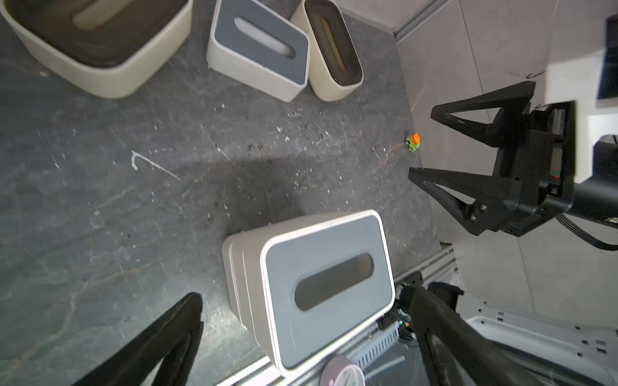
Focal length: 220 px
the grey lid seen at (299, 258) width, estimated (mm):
111
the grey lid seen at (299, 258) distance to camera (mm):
228
